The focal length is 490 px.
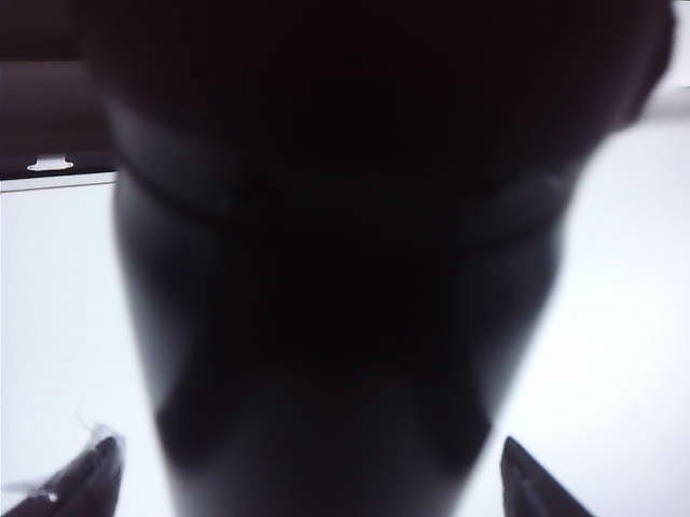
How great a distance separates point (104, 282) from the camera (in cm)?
28.8

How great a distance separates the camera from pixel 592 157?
0.523 m

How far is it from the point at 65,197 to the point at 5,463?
211mm

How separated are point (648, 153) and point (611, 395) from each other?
39.7 cm

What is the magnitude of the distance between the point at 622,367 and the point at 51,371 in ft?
0.991

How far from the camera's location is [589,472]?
0.739 feet

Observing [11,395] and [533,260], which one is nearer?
[11,395]

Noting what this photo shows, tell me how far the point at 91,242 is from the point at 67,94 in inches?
6.26

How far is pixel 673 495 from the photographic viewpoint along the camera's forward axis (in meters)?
0.220

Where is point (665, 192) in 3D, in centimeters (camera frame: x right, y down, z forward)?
(30.2, -6.6, 47.6)

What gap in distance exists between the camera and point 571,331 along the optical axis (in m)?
0.302

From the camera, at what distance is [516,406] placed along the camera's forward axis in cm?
25.1

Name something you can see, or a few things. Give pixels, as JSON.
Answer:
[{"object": "thermos", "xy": [334, 269]}]

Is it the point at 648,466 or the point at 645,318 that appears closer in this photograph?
the point at 648,466

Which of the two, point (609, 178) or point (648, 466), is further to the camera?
point (609, 178)

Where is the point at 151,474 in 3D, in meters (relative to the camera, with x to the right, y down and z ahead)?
(-0.083, 0.088, 0.202)

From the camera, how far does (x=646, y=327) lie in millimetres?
313

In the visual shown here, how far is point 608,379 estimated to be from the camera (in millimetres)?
273
